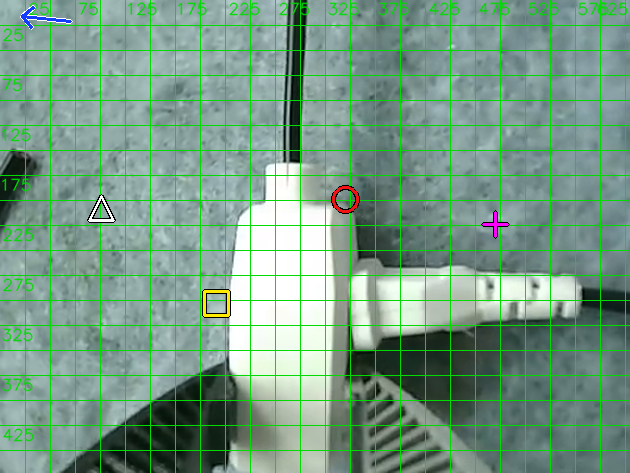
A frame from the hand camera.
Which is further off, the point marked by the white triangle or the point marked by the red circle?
The point marked by the white triangle
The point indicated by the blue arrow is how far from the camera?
156 millimetres
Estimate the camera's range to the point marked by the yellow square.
144 millimetres
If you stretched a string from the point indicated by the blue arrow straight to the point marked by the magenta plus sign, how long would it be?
120 millimetres
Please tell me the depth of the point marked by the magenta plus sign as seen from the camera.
123 millimetres
